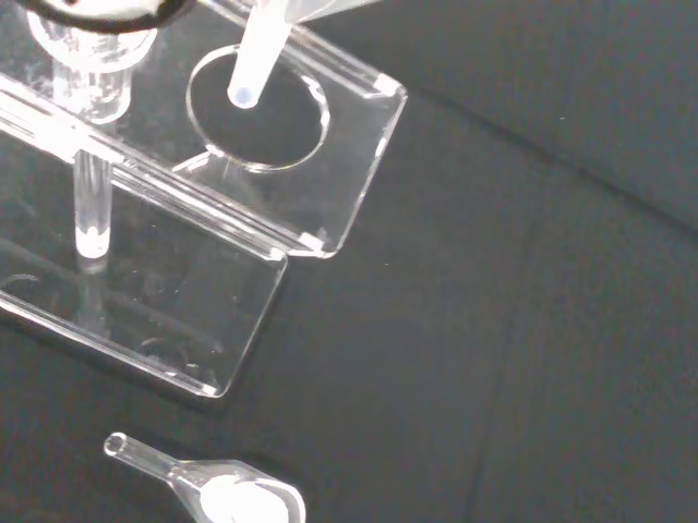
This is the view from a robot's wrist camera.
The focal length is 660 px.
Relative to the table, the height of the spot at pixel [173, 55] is 184mm.
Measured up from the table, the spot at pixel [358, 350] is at 0mm.
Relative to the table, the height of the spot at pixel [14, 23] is 183mm.
